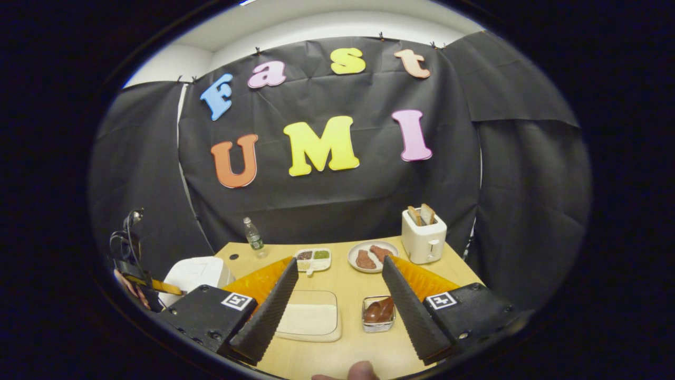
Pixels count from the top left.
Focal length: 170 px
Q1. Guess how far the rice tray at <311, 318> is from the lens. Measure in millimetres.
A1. About 328 millimetres from the camera.

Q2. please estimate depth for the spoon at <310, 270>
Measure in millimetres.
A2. 572 millimetres or so.

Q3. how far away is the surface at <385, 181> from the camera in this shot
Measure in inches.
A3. 31.8 inches or so.

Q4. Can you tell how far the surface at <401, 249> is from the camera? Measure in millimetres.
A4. Depth: 649 millimetres.

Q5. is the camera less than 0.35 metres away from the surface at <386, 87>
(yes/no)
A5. No.

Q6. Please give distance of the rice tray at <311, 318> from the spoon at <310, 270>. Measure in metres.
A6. 0.252 metres or so.

